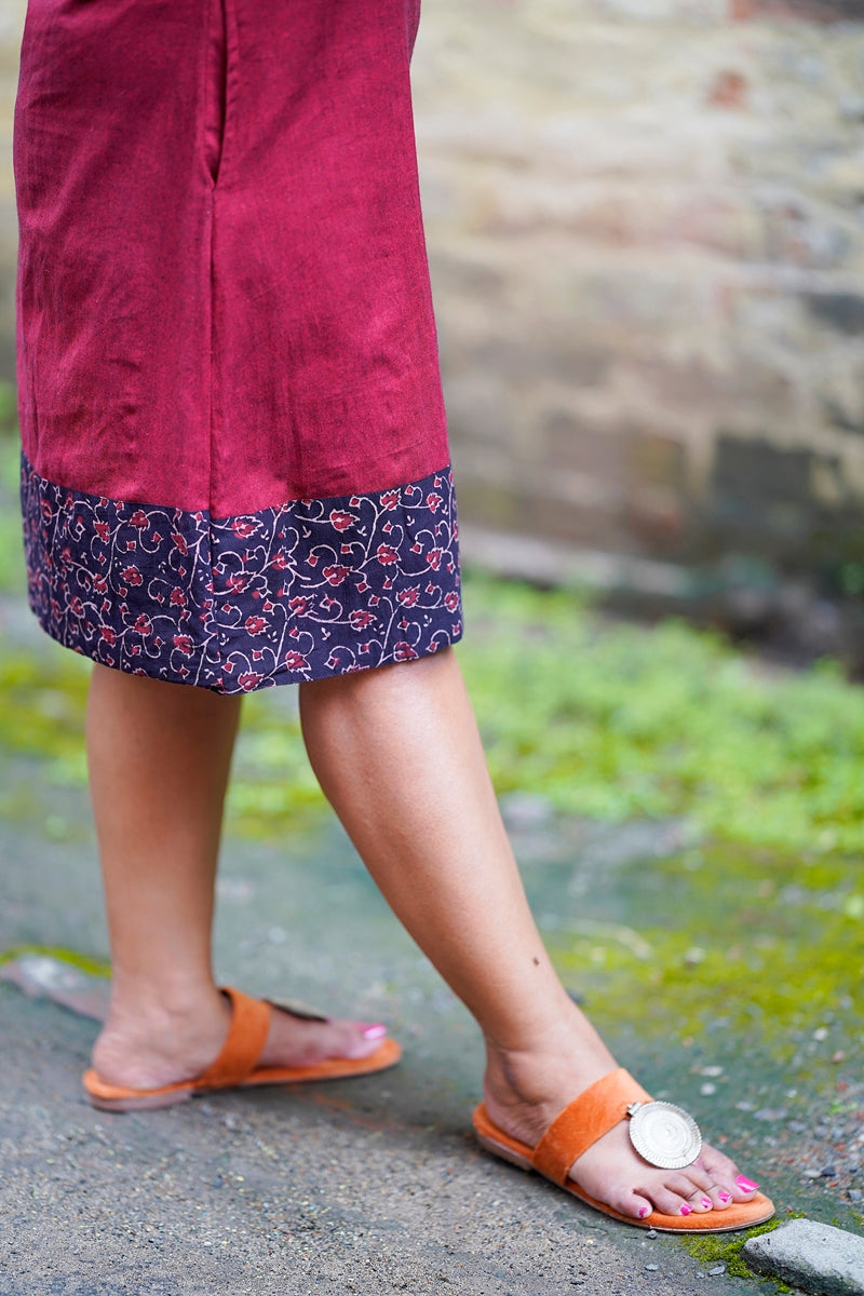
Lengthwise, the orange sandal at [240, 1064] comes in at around 24 centimetres.
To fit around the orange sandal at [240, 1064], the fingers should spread 8 centimetres.
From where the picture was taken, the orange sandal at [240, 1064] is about 149 centimetres away.
